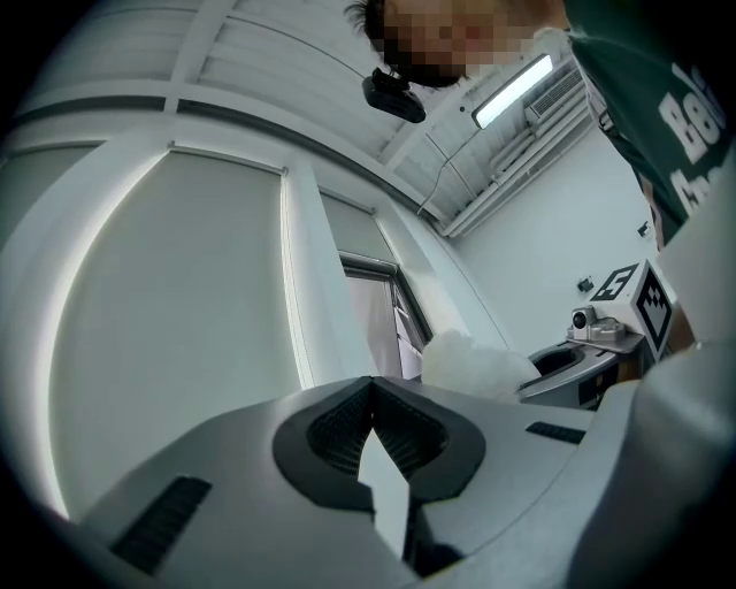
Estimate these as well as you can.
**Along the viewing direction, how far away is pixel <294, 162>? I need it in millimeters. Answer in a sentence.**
From where the picture was taken, pixel <294, 162> is about 858 mm away.

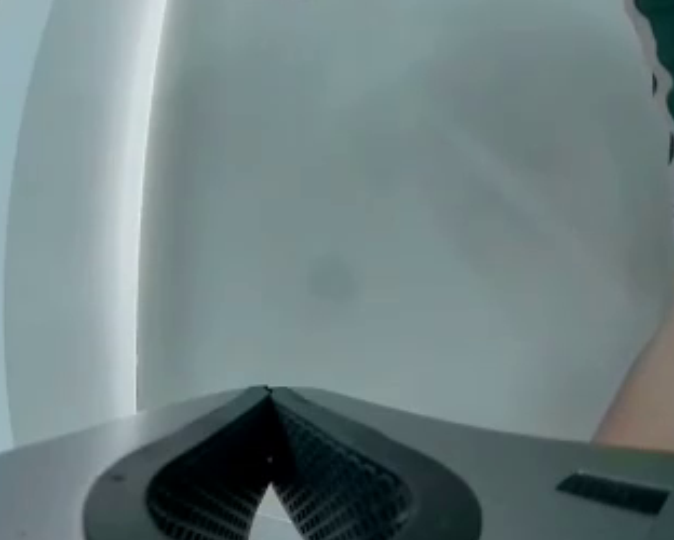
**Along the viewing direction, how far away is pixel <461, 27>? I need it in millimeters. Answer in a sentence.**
From where the picture was taken, pixel <461, 27> is about 306 mm away.

